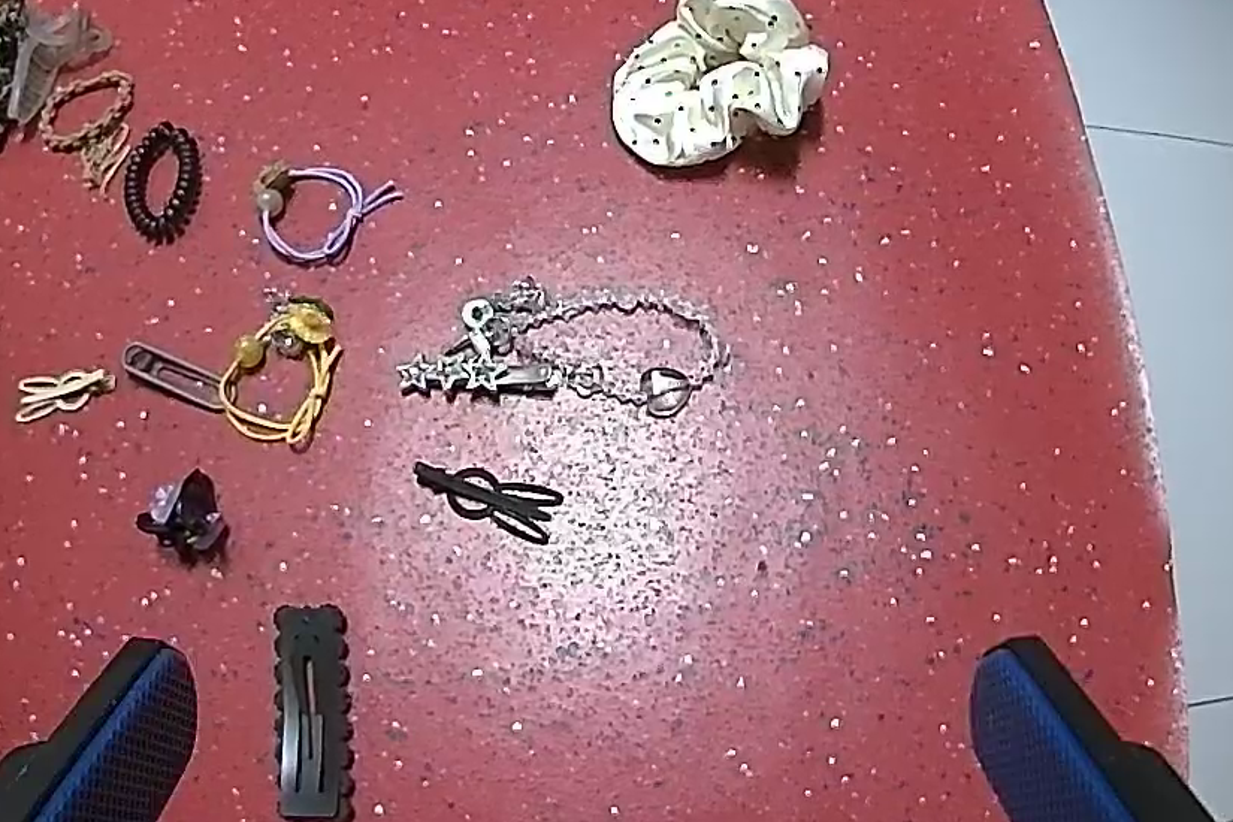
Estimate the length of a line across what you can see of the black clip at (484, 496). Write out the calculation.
Actual size ≈ 5.4 cm
Endpoints: (415, 473), (552, 519)
Size in the image = √((552 − 415)² + (519 − 473)²) = 145 px
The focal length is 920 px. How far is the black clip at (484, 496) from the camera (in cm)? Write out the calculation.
Depth = focal length × actual size / size in the image = 920 × 5.4 / 145 = 34.3 cm
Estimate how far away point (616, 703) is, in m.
0.311
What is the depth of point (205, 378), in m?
0.365
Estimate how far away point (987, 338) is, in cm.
35.6
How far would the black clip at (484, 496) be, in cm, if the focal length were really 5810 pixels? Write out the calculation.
Depth = focal length × actual size / size in the image = 5810 × 5.4 / 145 = 216.4 cm
